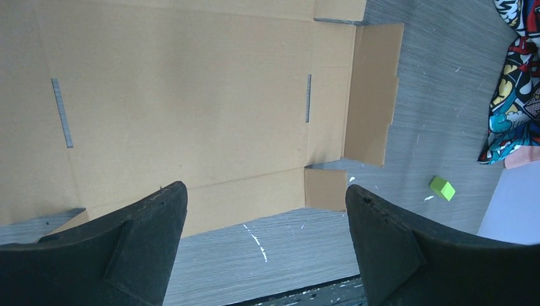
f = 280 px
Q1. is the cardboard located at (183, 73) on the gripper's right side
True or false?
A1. False.

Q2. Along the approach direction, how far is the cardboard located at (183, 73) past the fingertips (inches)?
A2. 6 inches.

